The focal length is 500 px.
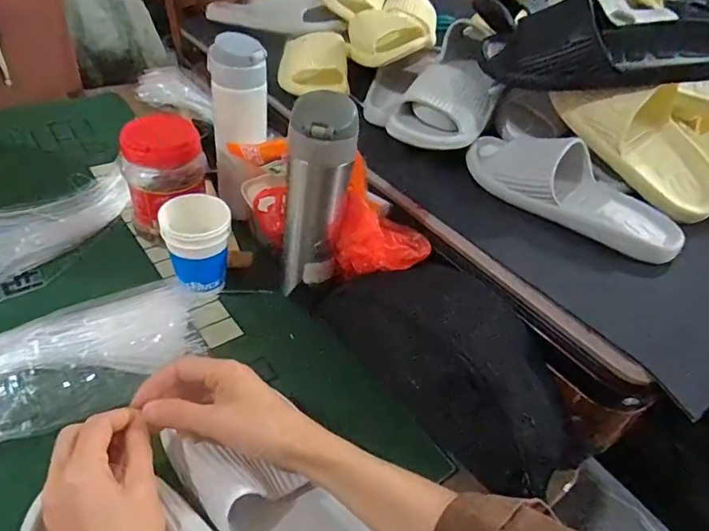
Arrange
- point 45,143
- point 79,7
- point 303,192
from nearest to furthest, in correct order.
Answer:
point 303,192 < point 45,143 < point 79,7

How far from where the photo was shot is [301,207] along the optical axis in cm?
51.3

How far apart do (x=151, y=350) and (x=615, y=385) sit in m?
0.427

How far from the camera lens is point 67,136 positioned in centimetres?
81.5

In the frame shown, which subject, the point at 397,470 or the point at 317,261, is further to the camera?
the point at 317,261

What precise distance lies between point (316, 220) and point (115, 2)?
1.078 metres

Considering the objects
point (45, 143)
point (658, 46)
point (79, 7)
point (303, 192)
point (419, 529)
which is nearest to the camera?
point (419, 529)

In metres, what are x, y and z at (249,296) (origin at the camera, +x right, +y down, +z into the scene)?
(-0.121, 0.035, 0.573)

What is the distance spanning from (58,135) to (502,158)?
0.698m

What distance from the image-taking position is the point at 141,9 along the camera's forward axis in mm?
1261

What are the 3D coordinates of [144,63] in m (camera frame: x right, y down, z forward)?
(-0.553, -0.532, 1.314)

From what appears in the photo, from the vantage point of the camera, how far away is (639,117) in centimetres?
62.6

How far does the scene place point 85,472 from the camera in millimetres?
313

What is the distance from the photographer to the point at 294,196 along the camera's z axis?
509 millimetres

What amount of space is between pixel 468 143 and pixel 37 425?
55.0 cm

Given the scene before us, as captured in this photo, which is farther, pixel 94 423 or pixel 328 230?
pixel 328 230

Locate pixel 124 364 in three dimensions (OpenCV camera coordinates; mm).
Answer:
(-218, 94, 470)

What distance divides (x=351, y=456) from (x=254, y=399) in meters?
0.083

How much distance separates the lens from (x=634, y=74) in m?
0.581

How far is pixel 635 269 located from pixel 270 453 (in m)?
0.437

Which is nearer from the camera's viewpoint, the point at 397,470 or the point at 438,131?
the point at 397,470

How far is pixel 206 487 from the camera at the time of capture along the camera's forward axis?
14.59 inches

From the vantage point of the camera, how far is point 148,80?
0.906m
